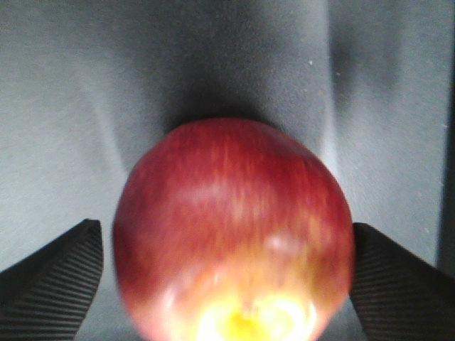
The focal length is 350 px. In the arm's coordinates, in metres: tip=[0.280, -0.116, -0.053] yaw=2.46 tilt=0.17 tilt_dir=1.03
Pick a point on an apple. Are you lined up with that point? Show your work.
Apple: pixel (232, 236)
Where the gripper would land: (228, 249)
Error right in the picture ~ 0.000 m
Error up in the picture ~ 0.024 m
Picture right, in the arm's axes = (cos(yaw), sin(yaw)) = (cos(2.46), sin(2.46)) = (-0.777, 0.630)
Picture up, in the arm's axes = (-sin(yaw), cos(yaw)) = (-0.630, -0.777)
Move = error right * picture right + error up * picture up = 0.000 * (-0.777, 0.630) + 0.024 * (-0.630, -0.777) = (-0.015, -0.019) m
Goal = tip + move = (0.280, -0.116) + (-0.015, -0.019) = (0.265, -0.135) m
Distance to move = sqrt((-0.015)**2 + (-0.019)**2) = 0.024 m
Lined up (within 0.02 m)? 0.024 >= 0.02, so no
